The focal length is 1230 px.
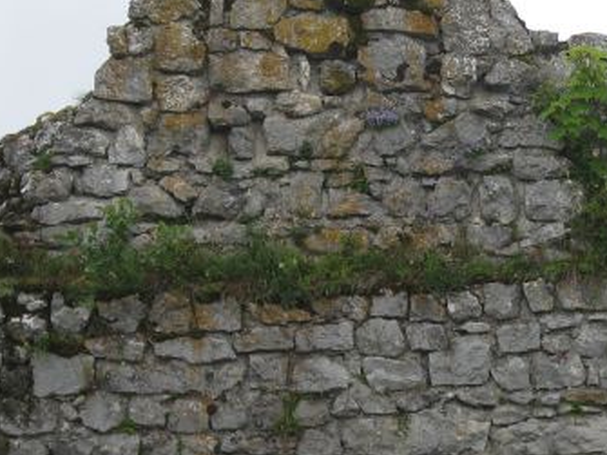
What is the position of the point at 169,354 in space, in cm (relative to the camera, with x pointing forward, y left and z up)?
(704, 75, -72)

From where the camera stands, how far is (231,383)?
6950 mm

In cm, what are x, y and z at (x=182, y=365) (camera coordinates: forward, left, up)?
(702, 68, -78)

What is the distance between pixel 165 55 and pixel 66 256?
1.32 metres

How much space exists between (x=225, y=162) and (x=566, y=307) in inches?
84.9

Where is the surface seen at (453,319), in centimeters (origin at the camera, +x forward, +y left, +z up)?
(684, -84, -51)

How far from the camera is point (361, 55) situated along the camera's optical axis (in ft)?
24.2

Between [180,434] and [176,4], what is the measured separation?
100 inches

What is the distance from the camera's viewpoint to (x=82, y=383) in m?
7.04

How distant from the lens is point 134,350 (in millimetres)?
7067

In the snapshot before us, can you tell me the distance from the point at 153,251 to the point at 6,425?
4.12 ft

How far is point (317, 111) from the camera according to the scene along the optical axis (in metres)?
7.33

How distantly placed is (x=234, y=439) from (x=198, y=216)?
52.9 inches

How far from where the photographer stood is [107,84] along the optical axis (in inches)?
296

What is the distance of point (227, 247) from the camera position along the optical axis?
7193 millimetres

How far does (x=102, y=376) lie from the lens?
23.1ft

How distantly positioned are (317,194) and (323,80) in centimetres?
68

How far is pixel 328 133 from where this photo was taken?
7.29m
